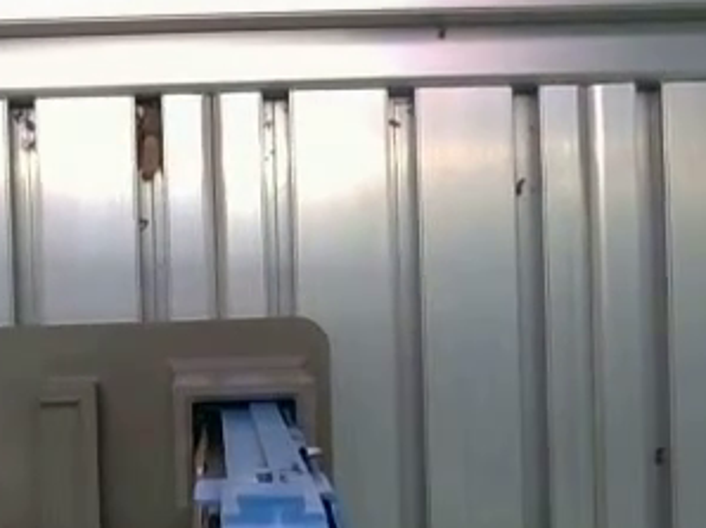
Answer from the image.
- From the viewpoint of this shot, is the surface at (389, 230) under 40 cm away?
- yes
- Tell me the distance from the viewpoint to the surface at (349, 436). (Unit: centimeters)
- Estimated at 30.0 cm.
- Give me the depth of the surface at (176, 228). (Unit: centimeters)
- Around 29.2 cm.
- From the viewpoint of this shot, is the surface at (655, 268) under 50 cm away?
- yes
